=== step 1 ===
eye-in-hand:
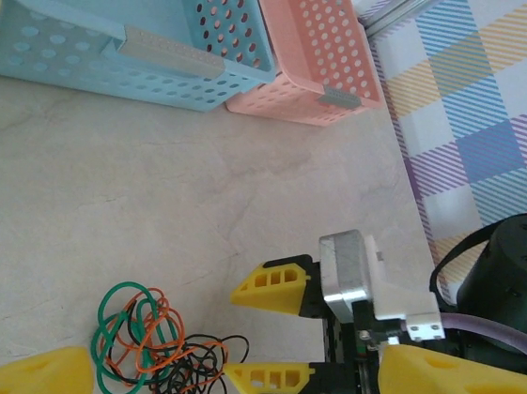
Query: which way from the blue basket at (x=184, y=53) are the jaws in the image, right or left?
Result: Right.
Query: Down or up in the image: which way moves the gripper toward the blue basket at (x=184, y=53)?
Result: Up.
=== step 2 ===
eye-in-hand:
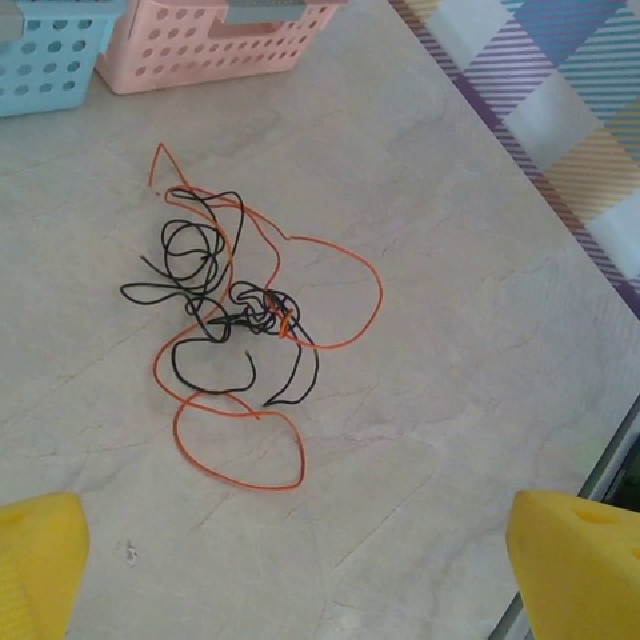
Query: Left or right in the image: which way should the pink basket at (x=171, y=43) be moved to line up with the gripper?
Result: Right.
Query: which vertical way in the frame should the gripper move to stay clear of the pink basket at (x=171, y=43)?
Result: Down.
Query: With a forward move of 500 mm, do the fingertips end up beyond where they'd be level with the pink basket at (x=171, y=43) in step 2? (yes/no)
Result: Yes.
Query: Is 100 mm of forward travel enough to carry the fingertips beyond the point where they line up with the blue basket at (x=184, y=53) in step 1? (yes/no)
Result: No.
